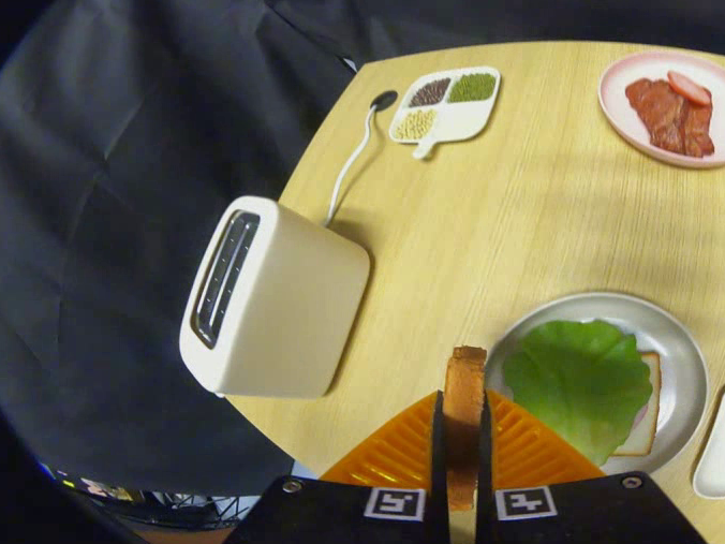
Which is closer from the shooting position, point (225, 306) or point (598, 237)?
point (598, 237)

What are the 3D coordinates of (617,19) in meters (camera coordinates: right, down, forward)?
(0.364, -0.475, 0.305)

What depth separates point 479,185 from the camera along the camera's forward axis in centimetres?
38.0

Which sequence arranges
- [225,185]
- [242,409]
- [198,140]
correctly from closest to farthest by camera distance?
[242,409] → [198,140] → [225,185]

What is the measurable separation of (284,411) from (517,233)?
41.6cm

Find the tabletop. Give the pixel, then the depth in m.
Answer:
(539, 219), 0.321 m

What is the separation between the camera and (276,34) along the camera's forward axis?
2.398 ft

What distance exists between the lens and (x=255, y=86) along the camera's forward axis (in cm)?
81.6

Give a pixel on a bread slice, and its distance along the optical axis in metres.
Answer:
(464, 412), 0.121 metres

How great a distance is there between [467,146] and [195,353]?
422mm

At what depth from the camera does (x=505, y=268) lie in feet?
1.086

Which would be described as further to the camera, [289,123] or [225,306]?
[289,123]

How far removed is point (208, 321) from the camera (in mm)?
339

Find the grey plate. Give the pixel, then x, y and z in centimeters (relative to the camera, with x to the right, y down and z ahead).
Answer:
(684, 358), at (25.3, 9.0, 18.9)

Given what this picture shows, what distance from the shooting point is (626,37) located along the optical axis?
32.5cm

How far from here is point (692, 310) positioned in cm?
20.0

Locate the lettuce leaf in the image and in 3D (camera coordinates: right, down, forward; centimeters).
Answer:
(579, 380), at (17.2, 10.8, 23.7)

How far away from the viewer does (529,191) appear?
338mm

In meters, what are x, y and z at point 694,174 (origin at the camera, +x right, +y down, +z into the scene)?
(0.317, -0.111, 0.217)

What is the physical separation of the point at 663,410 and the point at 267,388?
37.3cm

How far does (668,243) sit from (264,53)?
1007mm
